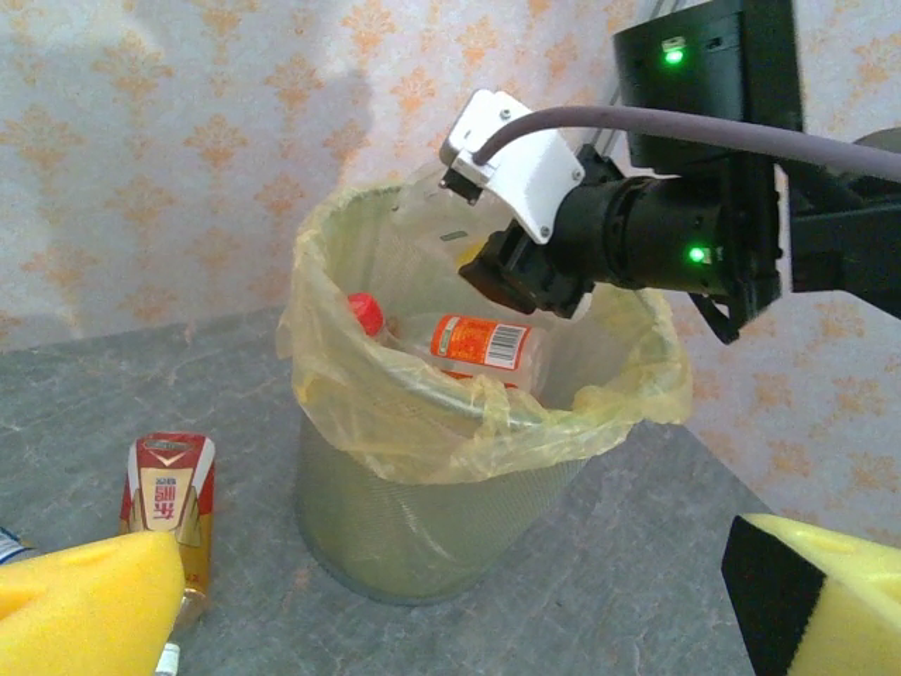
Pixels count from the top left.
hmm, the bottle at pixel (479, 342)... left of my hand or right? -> right
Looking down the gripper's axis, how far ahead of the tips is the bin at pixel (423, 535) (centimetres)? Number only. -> 22.7
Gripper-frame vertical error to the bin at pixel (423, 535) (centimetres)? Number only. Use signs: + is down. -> 22.9
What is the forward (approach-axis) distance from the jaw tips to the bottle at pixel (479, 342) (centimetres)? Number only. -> 31.9
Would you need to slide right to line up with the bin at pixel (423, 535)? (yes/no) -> No.
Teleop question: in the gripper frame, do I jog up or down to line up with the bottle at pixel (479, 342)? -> down
